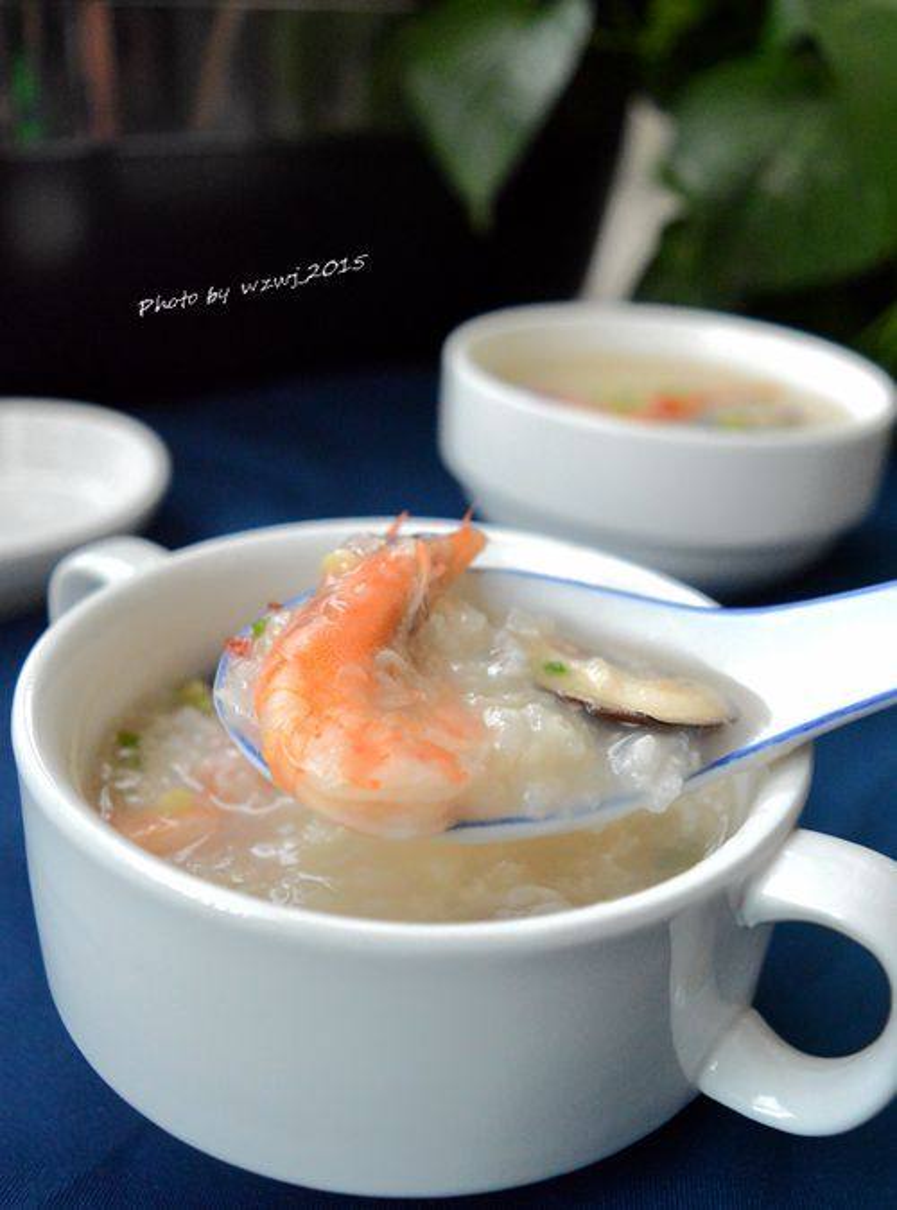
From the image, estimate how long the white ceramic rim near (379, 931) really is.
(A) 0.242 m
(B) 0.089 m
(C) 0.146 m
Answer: B
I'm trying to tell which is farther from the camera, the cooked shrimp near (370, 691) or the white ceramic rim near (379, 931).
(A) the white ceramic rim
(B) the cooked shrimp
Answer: B
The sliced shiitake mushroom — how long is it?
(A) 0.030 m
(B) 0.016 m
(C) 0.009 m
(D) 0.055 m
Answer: A
